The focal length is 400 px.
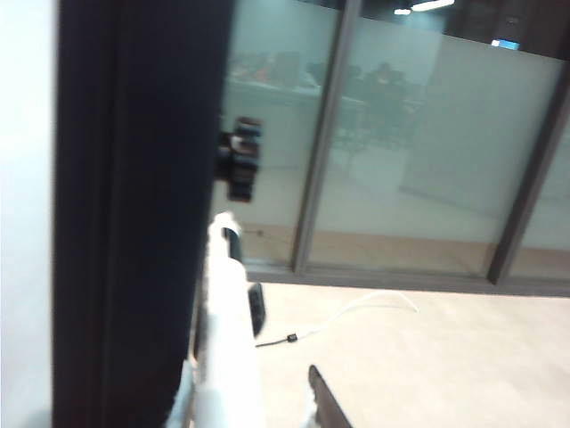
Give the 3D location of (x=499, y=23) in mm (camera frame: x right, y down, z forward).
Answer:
(828, -748, 1610)

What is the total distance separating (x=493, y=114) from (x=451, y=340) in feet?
3.242

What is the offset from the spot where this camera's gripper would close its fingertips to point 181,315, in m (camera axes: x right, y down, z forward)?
(-0.017, -0.013, 0.001)

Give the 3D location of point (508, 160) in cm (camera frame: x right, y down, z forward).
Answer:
(100.0, -23.6, 186.0)

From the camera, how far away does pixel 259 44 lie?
4.997ft

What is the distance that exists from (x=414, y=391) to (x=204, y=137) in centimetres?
154.1

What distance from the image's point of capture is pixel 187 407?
9.3 cm

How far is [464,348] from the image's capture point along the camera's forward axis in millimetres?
1713

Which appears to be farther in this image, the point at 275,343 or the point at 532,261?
the point at 532,261

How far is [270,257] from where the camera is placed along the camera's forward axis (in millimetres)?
1900

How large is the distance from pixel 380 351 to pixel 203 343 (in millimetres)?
1609

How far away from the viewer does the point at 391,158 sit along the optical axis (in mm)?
1773

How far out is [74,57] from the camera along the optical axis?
0.081 metres

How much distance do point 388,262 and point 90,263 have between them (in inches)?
78.26

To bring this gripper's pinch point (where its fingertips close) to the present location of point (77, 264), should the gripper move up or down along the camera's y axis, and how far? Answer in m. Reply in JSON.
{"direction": "up", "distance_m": 0.026}

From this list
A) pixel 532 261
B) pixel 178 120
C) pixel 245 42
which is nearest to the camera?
pixel 178 120

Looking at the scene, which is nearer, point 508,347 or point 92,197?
point 92,197

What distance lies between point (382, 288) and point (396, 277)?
8.8 centimetres

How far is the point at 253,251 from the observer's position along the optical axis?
1877 millimetres

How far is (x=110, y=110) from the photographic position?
0.270 feet

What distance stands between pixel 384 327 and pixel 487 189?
2.670 feet

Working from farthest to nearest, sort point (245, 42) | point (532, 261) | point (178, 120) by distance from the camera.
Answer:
1. point (532, 261)
2. point (245, 42)
3. point (178, 120)

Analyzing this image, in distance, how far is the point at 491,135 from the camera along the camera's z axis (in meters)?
1.796

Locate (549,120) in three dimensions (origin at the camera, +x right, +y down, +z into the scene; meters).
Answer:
(1.142, -0.405, 1.793)

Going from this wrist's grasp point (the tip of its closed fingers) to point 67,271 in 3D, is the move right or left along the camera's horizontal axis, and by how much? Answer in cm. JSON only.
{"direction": "left", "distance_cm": 4.2}

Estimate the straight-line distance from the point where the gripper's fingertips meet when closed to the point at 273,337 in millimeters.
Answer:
1511
